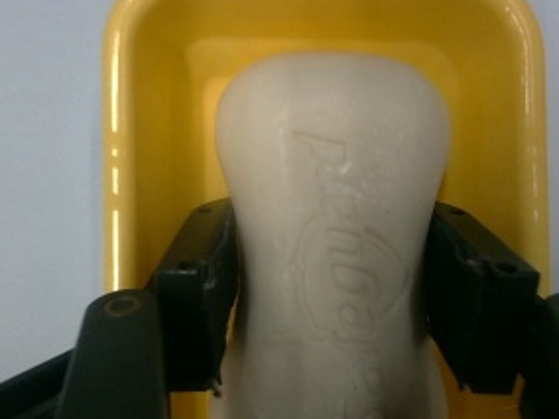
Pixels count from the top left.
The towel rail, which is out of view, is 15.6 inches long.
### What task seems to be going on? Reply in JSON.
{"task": "picking up a bar of soap from a dish or placing it there"}

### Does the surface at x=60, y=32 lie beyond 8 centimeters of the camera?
yes

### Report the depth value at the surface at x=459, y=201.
about 10.7 centimeters

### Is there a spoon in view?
No, there is no spoon in view.

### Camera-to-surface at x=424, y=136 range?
about 7.3 centimeters

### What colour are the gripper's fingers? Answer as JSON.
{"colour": "black"}

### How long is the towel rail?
The towel rail is 15.6 inches long.

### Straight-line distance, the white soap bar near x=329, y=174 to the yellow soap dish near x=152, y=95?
about 4.8 centimeters

